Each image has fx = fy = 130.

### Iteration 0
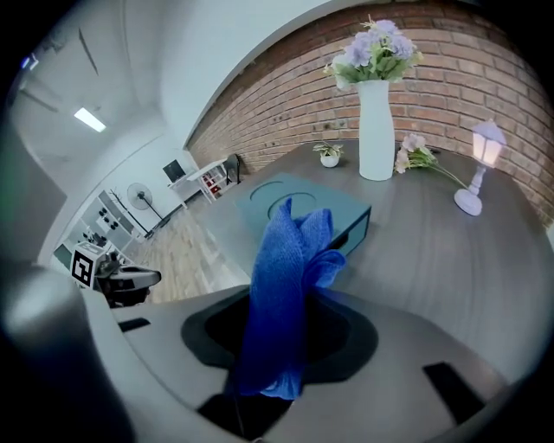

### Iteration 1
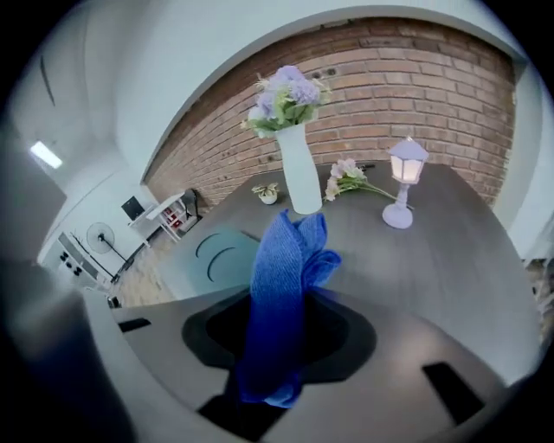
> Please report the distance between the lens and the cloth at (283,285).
8.3 cm
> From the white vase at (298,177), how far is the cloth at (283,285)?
29.8 cm
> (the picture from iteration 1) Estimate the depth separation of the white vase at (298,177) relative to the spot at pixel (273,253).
23.7 cm
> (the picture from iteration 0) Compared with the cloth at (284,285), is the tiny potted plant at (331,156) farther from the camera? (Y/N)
Y
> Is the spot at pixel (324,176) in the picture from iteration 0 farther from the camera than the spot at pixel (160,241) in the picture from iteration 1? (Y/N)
N
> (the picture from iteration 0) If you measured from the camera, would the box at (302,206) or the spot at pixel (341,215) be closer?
the spot at pixel (341,215)
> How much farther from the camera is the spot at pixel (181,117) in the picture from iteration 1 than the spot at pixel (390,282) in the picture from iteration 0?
62.9 cm
